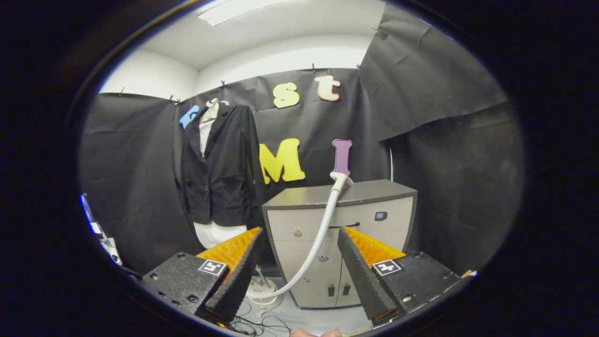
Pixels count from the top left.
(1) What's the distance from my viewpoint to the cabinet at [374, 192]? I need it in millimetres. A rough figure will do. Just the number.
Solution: 515
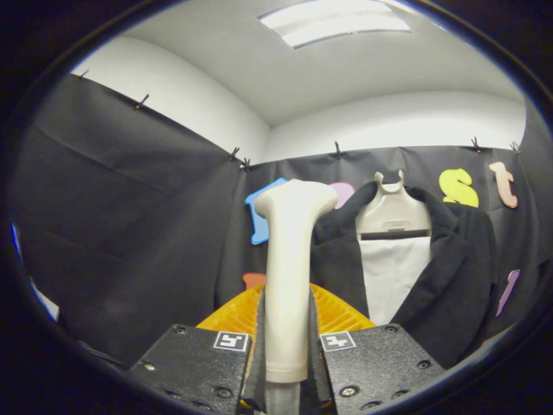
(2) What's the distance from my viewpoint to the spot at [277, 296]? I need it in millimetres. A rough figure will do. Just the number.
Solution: 103
